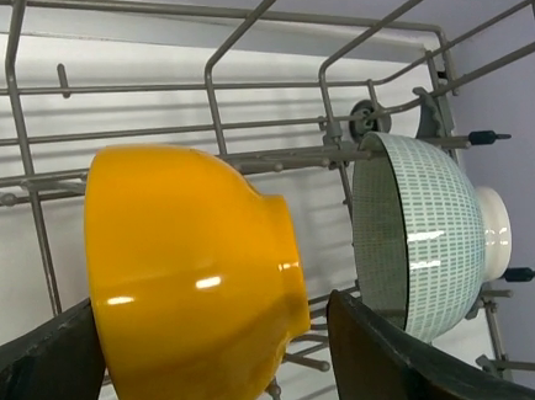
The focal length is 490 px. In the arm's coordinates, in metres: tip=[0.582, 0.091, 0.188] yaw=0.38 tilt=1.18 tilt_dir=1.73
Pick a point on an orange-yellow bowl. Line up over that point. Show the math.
Orange-yellow bowl: at (186, 251)
Spot straight below the gripper: (219, 303)
Gap right in the picture ≈ -0.012 m
Gap up in the picture ≈ 0.014 m
Picture right, in the arm's axes = (cos(yaw), sin(yaw)) = (cos(0.38), sin(0.38)) = (0.929, 0.371)
Picture up, in the arm's axes = (-sin(yaw), cos(yaw)) = (-0.371, 0.929)
Move = gap right × picture right + gap up × picture up = -0.012 × (0.929, 0.371) + 0.014 × (-0.371, 0.929) = (-0.016, 0.009) m
New position = tip + move = (0.582, 0.091) + (-0.016, 0.009) = (0.566, 0.100) m
Length of the move = √((-0.016)² + 0.009²) = 0.018 m
Lined up already (within 0.02 m)? 0.018 < 0.02, so yes
